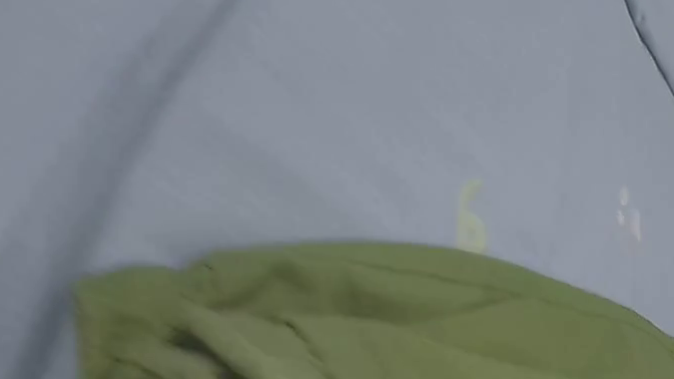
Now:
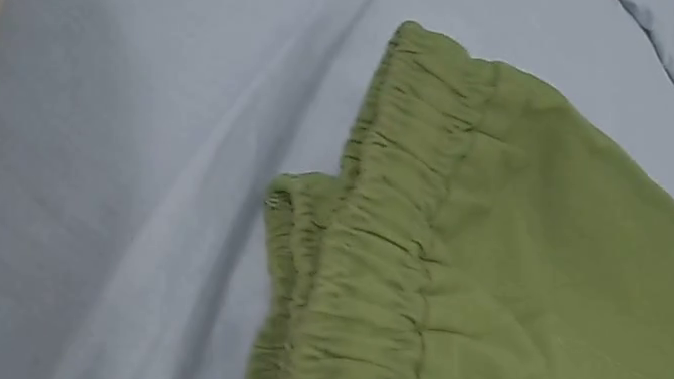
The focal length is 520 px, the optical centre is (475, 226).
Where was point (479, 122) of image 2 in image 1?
moved
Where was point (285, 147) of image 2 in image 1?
[100, 226]
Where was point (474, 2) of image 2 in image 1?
out of view
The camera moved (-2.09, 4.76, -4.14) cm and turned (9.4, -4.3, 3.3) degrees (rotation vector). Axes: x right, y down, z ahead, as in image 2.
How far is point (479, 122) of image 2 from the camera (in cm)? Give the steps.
Match in image 1: it moved, so can't triangulate
Depth by eye: about 15.7 cm
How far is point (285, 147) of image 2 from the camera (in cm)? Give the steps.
Match in image 1: (100, 226)
Lens distortion: too large to triangulate
Depth by eye: about 15.6 cm
